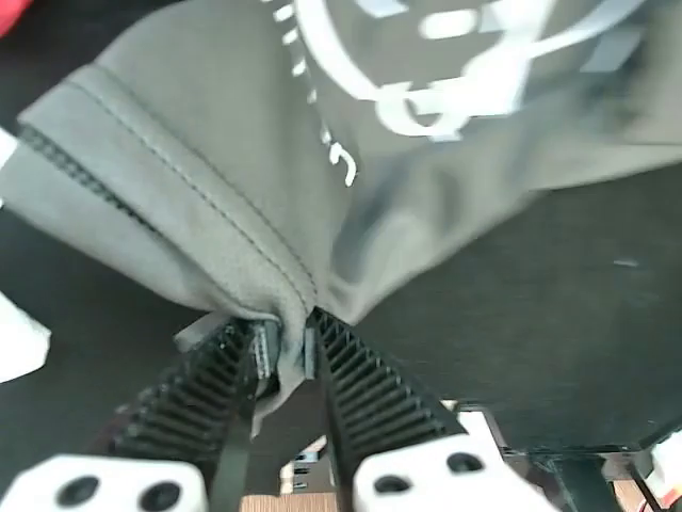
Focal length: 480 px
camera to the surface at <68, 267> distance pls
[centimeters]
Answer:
approx. 21.9 cm
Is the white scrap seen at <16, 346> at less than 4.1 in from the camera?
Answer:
no
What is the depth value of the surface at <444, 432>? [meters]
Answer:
approx. 0.104 m
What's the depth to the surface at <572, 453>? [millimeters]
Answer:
approx. 279 mm
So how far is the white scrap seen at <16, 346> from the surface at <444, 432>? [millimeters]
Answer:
approx. 215 mm
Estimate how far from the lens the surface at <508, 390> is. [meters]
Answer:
approx. 0.257 m
